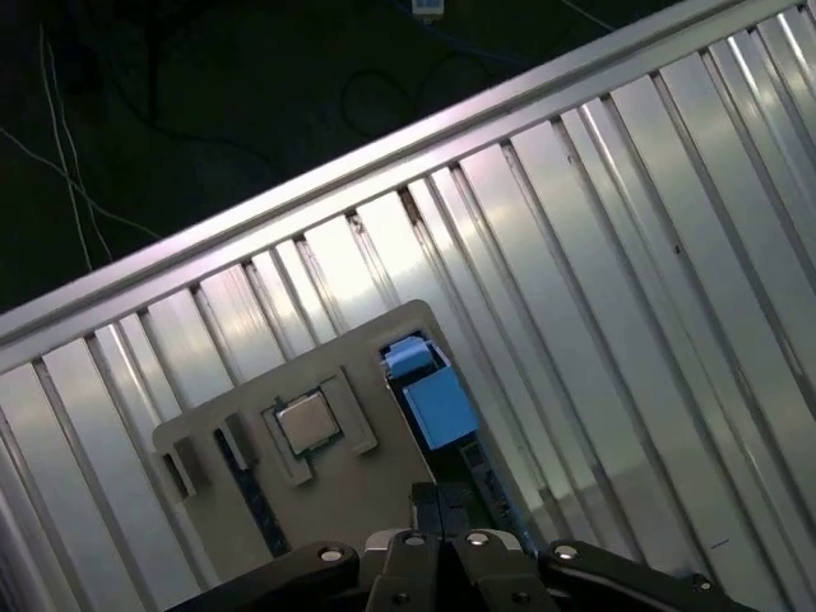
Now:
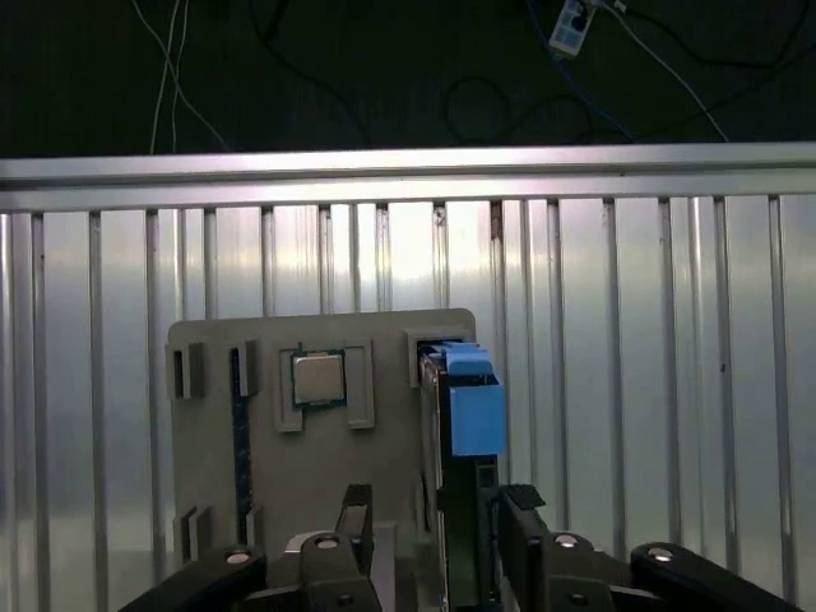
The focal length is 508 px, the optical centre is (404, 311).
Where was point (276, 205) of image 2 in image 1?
[201, 280]
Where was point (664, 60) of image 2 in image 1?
out of view
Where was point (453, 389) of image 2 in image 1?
[405, 389]
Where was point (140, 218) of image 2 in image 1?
[82, 346]
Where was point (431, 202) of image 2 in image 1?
[342, 214]
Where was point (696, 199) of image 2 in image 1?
[585, 106]
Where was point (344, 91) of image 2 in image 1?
[245, 137]
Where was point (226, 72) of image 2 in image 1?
[128, 167]
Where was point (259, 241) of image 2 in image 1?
[200, 319]
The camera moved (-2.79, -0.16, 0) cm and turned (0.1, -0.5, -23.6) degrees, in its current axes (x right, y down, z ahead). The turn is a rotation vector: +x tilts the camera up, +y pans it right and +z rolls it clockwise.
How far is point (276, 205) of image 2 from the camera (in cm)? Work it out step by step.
Match in image 1: (201, 280)
Lens distortion: small
Without the rotation = (201, 280) rotated by (-0.1, 0.5, 23.6) degrees = (235, 203)
Shift in x = 235 - 276 = -41 px
Pixels from centre = 235 - 404 = -169 px
Depth = (focal length * move right - pixels from centre * move ahead) / shift = (508 * (-2.79) - (-169) * 0) / (-41) = (-1417.32 - 0) / (-41) = -1417.32 / (-41) = 34.6 cm
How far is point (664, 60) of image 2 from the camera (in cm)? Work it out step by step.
Match in image 1: out of view, so can't triangulate
Estimated depth ~ 121.6 cm
